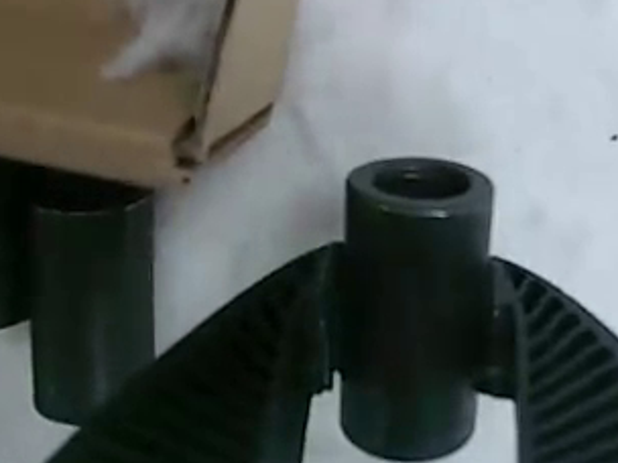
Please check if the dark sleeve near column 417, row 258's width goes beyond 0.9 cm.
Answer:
yes
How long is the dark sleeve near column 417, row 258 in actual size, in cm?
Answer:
3.9 cm
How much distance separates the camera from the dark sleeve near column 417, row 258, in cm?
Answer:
11.0 cm
